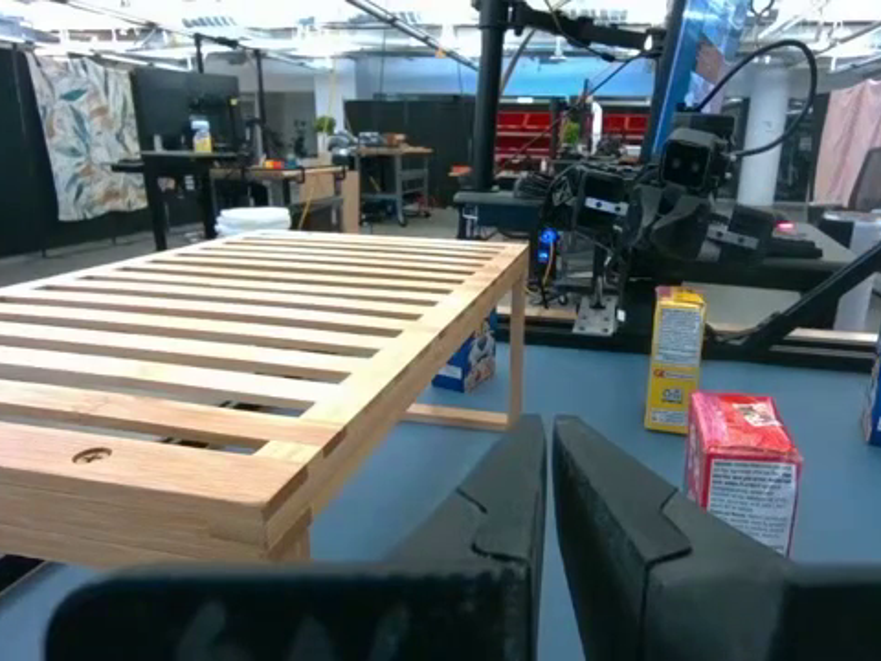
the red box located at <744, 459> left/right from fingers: 10 cm to the right
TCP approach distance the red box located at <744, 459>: 13 cm
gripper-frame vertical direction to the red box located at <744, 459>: down
